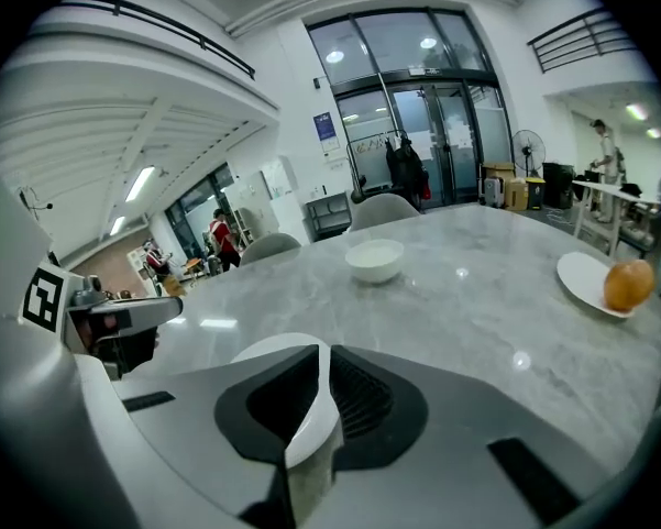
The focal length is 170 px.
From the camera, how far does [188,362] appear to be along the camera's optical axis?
0.708 ft

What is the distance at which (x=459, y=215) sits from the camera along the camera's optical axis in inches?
17.17

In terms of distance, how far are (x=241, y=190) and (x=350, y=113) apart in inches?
96.77

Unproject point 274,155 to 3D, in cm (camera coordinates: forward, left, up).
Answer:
(268.3, 103.9, 203.7)

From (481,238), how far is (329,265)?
0.36 meters

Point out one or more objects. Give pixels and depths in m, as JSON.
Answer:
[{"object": "bowl", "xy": [374, 260], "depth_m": 0.262}]

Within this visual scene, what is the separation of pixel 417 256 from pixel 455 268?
0.08 meters

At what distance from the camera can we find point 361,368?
8.4cm

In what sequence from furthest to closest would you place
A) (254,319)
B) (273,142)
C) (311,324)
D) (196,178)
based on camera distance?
(196,178)
(273,142)
(254,319)
(311,324)

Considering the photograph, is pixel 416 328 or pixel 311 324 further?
pixel 311 324

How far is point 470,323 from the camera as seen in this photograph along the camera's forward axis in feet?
0.51

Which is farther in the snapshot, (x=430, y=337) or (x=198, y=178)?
(x=198, y=178)

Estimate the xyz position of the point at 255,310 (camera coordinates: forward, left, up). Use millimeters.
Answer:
(310, 150, -93)

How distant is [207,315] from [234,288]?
10.8 cm

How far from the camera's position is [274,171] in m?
2.56

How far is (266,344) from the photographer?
0.681 ft

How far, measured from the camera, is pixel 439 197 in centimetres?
285.2

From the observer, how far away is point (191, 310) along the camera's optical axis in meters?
0.39
